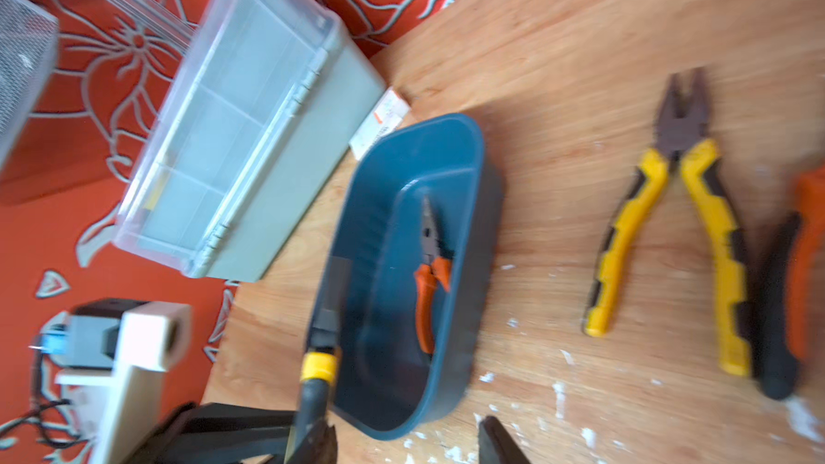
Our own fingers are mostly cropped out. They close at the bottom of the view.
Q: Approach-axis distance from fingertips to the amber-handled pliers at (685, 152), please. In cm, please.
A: 13.3 centimetres
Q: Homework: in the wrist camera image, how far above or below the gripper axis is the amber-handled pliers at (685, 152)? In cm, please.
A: up: 5.7 centimetres
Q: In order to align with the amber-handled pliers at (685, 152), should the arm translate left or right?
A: right
